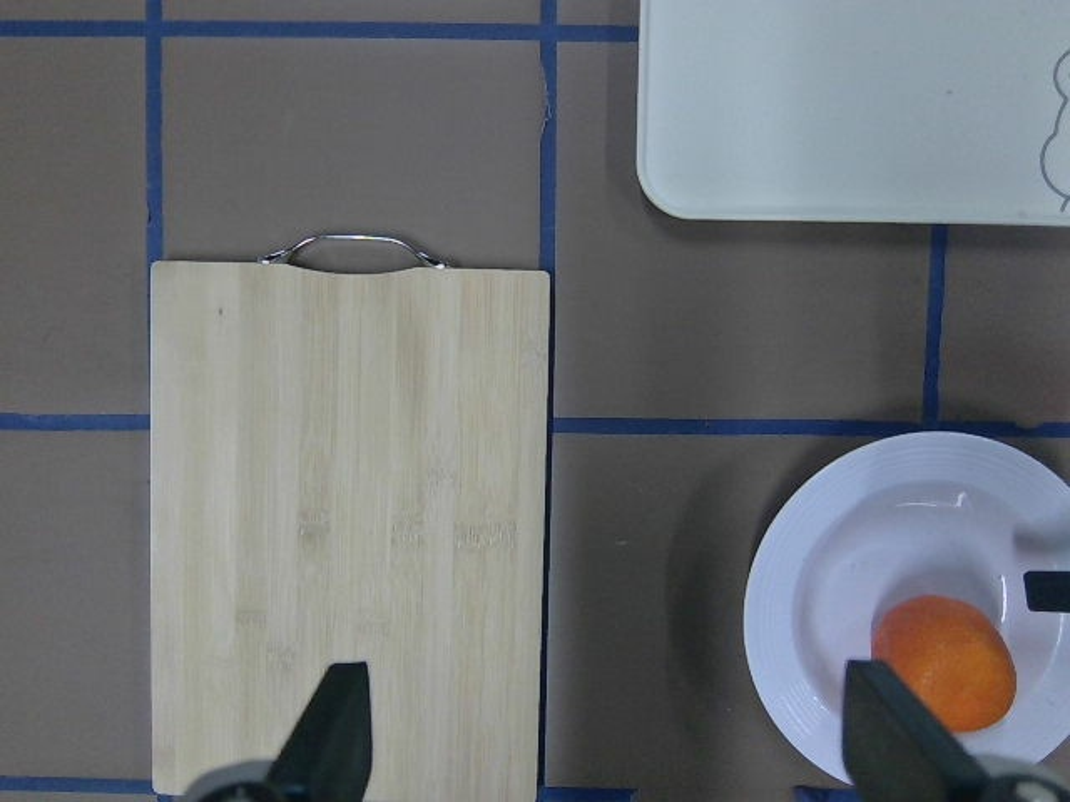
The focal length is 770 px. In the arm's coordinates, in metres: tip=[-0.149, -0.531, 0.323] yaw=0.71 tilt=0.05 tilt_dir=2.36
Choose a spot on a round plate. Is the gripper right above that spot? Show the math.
Round plate: at (948, 513)
Where the gripper would land: (562, 466)
Gap right in the image: about 0.238 m
Gap up in the image: about -0.029 m
Image right, in the arm's axes = (cos(yaw), sin(yaw)) = (cos(0.71), sin(0.71)) = (0.758, 0.652)
Image up, in the arm's axes = (-sin(yaw), cos(yaw)) = (-0.652, 0.758)
Move = gap right * image right + gap up * image up = 0.238 * (0.758, 0.652) + (-0.029) * (-0.652, 0.758) = (0.199, 0.133) m
Goal = tip + move = (-0.149, -0.531) + (0.199, 0.133) = (0.050, -0.398) m
Distance to move = sqrt(0.199^2 + 0.133^2) = 0.239 m
Lined up (within 0.02 m)? 0.239 >= 0.02, so no
